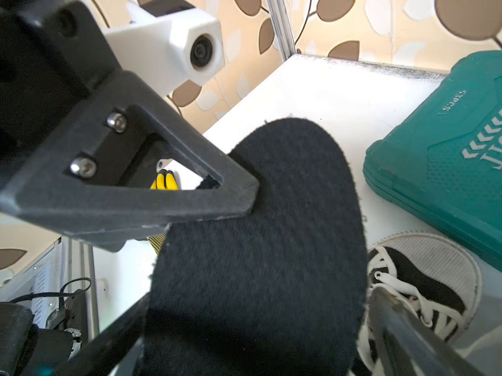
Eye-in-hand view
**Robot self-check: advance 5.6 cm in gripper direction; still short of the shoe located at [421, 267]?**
yes

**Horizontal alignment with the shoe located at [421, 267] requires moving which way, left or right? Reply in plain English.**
That's right.

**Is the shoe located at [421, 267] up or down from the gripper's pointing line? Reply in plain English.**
It's down in the gripper's frame.

